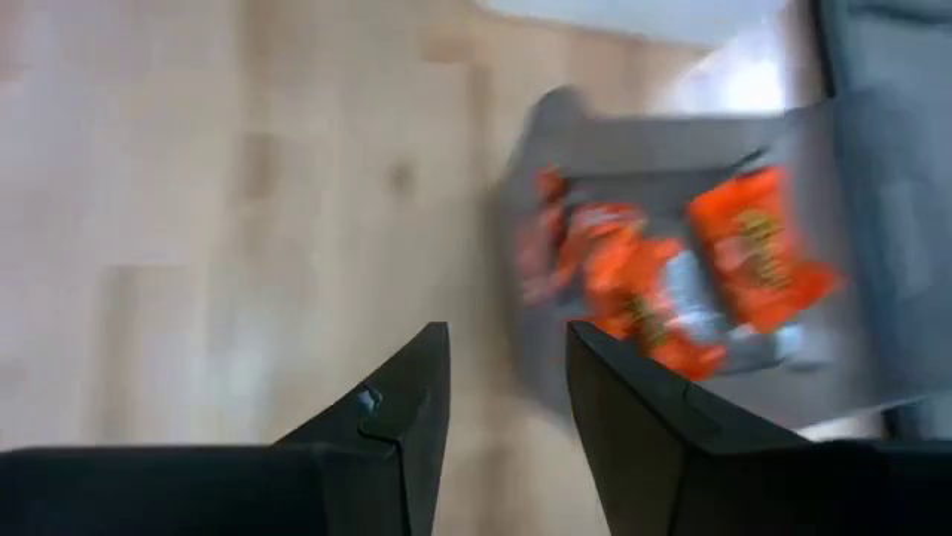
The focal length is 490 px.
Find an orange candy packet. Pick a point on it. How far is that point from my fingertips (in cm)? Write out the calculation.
Where the fingertips would meet: pixel (520, 347), depth ≈ 10.9 cm
Orange candy packet: pixel (775, 283), depth ≈ 25.9 cm
Forward = object depth - fingertip depth = 25.9 - 10.9 = 15.0 cm
Right of the fingertips ≈ 15.2 cm
Down from the fingertips ≈ -0.8 cm
Straight-line distance = √(forward² + right² + down²) = √(15.0² + 15.2² + (-0.8)²) = 21.4 cm
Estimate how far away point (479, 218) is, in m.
0.249
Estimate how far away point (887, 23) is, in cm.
34.9
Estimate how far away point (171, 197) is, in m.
0.216
